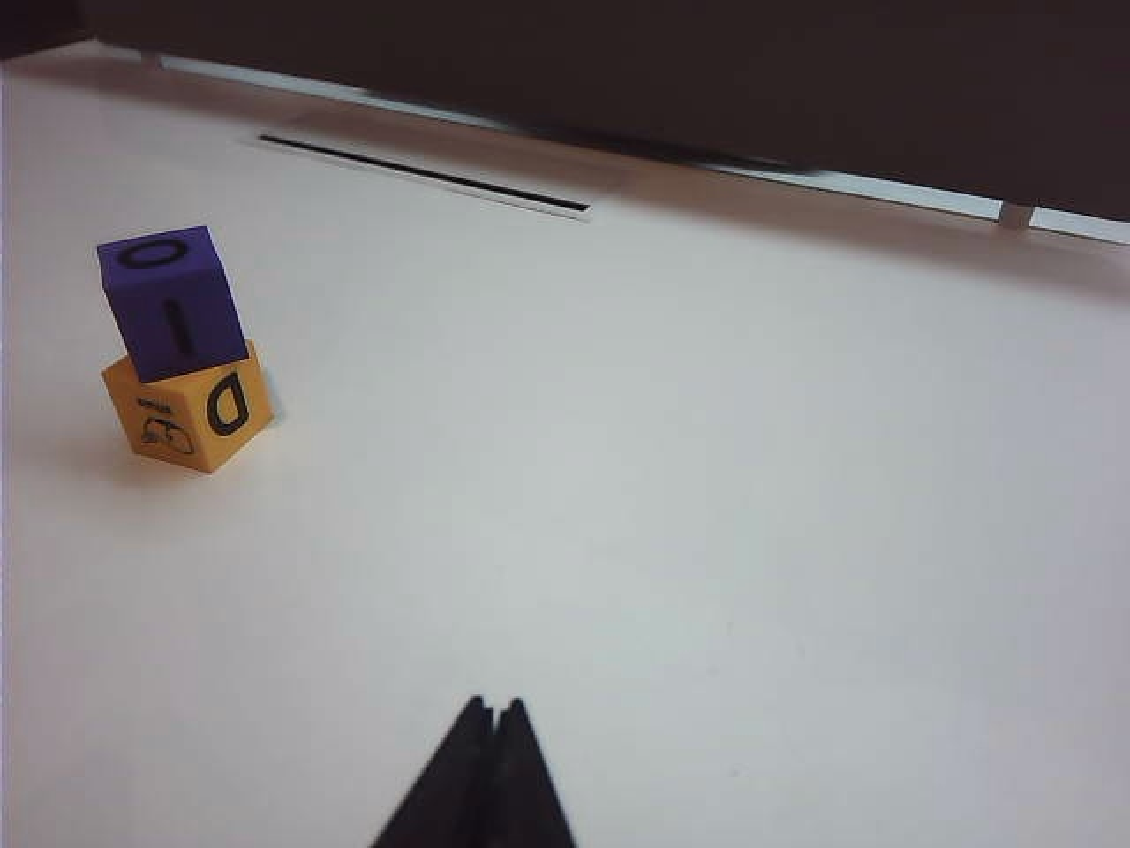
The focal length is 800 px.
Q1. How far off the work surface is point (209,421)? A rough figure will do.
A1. 3 centimeters

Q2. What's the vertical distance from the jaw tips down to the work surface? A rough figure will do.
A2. 18 centimeters

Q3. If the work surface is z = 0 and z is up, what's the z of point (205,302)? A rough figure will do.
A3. 8 centimeters

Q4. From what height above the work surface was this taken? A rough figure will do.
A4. 27 centimeters

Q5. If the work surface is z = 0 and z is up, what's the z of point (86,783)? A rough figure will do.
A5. 0 centimeters

